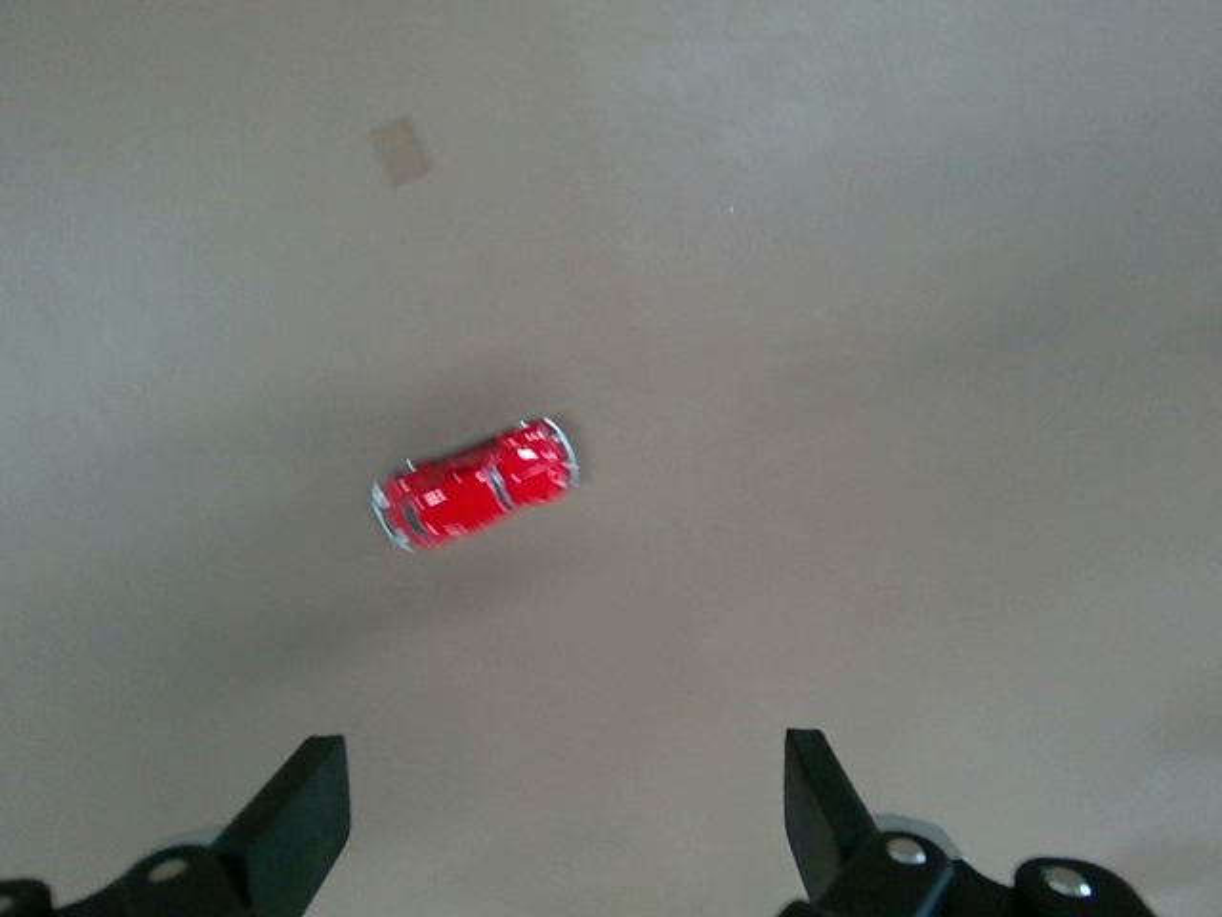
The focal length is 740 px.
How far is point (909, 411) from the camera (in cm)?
45.1
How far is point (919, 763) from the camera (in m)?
0.534
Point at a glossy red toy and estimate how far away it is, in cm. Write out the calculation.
Pixel: (447, 497)
Edge pixels: (380, 522), (571, 449)
Apparent size = √((571 − 380)² + (522 − 449)²) = 204 px
Actual size ≈ 12.0 cm
Distance = focal length × actual size / apparent size = 740 × 12.0 / 204 = 43.5 cm
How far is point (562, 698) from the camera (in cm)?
48.7
